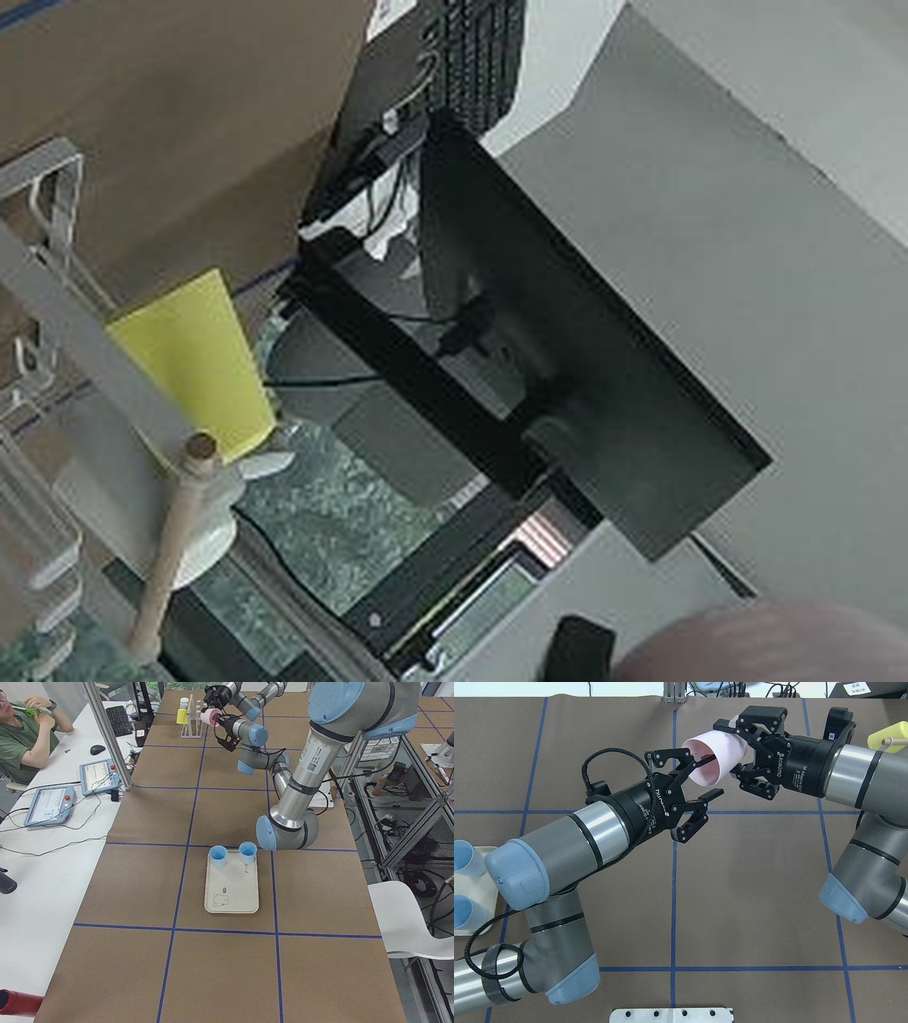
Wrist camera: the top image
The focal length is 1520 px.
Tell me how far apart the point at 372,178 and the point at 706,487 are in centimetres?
38.8

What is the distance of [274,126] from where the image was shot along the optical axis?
35.63 inches

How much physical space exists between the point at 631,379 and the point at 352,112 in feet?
0.908

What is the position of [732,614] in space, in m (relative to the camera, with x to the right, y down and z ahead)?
(0.039, 0.038, 0.213)

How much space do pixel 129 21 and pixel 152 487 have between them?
0.721 feet

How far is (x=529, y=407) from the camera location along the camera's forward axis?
4.010ft

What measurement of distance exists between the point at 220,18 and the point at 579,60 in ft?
3.270

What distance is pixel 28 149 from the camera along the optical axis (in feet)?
2.316

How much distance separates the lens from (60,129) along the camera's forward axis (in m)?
0.714

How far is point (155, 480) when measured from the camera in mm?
727

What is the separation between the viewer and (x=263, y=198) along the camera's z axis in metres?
0.977

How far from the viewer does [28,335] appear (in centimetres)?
85.7

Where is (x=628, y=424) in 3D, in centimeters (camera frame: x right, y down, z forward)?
(12.6, 6.0, 110.9)

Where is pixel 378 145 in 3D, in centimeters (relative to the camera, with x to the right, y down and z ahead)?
(-6.2, -16.0, 124.3)

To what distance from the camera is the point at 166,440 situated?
2.132ft

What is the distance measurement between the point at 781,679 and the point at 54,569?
499 millimetres

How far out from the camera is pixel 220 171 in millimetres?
896

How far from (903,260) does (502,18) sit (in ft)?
3.870
